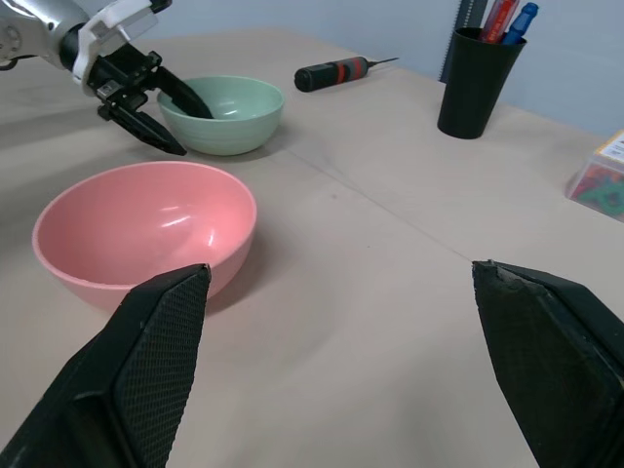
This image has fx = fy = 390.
closer to camera: the pink bowl at pixel x=147, y=224 or pixel x=117, y=141?

The pink bowl at pixel x=147, y=224

which one closer to camera, pixel x=389, y=66 or pixel x=557, y=316?

Pixel x=557, y=316

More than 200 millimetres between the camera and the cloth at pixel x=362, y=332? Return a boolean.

I can't see the cloth here.

